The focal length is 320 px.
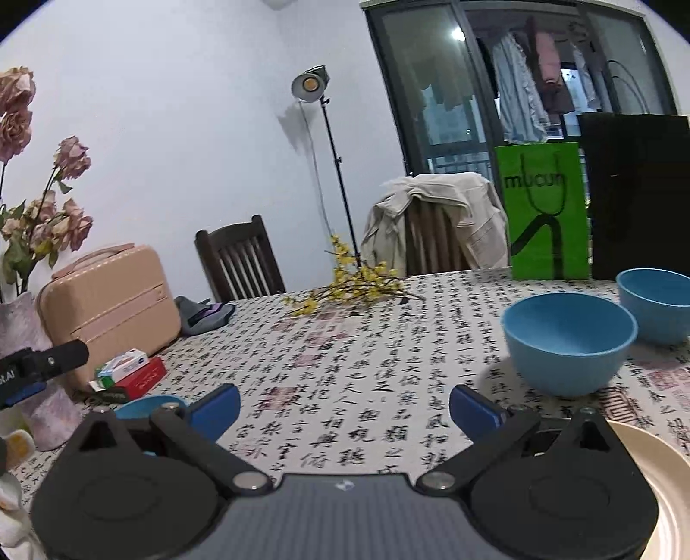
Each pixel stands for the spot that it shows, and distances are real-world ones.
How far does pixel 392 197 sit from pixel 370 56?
4.077 ft

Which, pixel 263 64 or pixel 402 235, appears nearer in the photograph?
pixel 402 235

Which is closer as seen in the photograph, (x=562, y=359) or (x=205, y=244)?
(x=562, y=359)

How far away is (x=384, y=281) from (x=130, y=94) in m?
1.040

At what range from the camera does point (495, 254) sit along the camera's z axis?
1221 millimetres

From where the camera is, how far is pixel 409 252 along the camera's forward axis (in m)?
1.365

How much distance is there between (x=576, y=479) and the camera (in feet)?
0.149

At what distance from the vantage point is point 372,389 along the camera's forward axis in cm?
37.6

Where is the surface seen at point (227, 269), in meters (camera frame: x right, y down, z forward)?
(-0.433, -0.153, 1.115)

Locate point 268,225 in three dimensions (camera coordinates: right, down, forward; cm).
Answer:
(-37.3, -41.3, 147.4)

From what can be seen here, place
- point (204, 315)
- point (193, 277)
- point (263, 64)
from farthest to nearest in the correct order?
point (263, 64), point (193, 277), point (204, 315)

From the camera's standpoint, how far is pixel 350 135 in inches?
69.07

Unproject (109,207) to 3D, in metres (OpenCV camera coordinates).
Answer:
(-0.666, -0.294, 0.688)

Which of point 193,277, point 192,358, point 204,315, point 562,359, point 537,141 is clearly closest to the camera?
point 562,359

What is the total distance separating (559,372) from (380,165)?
6.170ft

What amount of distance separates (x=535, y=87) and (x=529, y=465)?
9.821 ft

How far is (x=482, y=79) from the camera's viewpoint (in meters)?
1.558

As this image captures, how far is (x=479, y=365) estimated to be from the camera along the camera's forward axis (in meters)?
0.368

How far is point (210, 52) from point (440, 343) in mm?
1595

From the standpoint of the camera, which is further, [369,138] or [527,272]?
[369,138]

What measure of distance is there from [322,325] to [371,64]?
1.949 metres

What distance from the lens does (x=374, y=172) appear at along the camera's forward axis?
6.065 ft

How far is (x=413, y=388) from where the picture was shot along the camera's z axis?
35.8 centimetres
